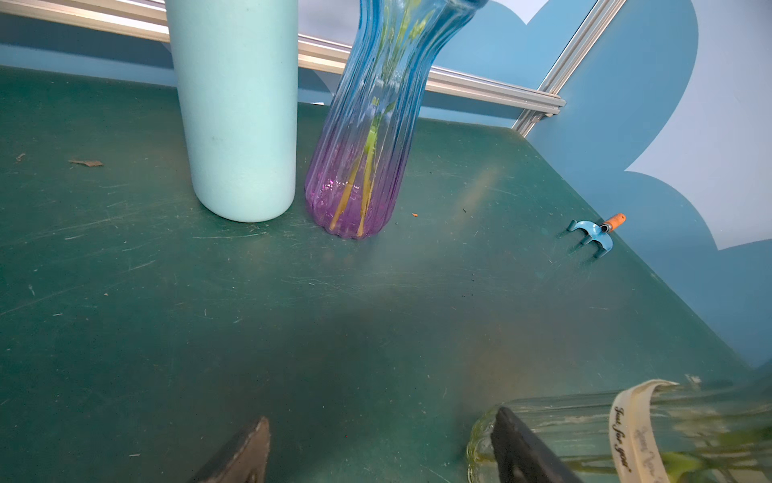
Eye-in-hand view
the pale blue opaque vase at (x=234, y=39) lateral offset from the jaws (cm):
8.7 left
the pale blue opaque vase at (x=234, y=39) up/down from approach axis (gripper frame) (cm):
12.4 up
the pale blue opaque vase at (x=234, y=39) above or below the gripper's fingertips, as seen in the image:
above
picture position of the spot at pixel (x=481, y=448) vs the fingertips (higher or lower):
lower
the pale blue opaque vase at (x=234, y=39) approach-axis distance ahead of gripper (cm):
13.6
